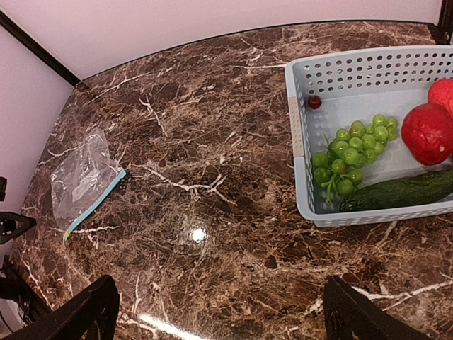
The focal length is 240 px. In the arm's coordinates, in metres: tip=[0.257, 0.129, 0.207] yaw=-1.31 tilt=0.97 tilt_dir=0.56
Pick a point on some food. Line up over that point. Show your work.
Food: pixel (427, 188)
Going straight down, the gripper lands at: (287, 283)
Offset right in the image ≈ 0.176 m
Offset up in the image ≈ 0.074 m
Image right, in the arm's axes = (cos(yaw), sin(yaw)) = (cos(-1.31), sin(-1.31)) = (0.258, -0.966)
Image up, in the arm's axes = (-sin(yaw), cos(yaw)) = (0.966, 0.258)
Move = offset right × image right + offset up × image up = 0.176 × (0.258, -0.966) + 0.074 × (0.966, 0.258) = (0.117, -0.151) m
Goal = tip + move = (0.257, 0.129) + (0.117, -0.151) = (0.374, -0.022) m
Length of the move = √(0.117² + (-0.151)²) = 0.191 m
Lined up already (within 0.02 m)? 0.191 ≥ 0.02, so no
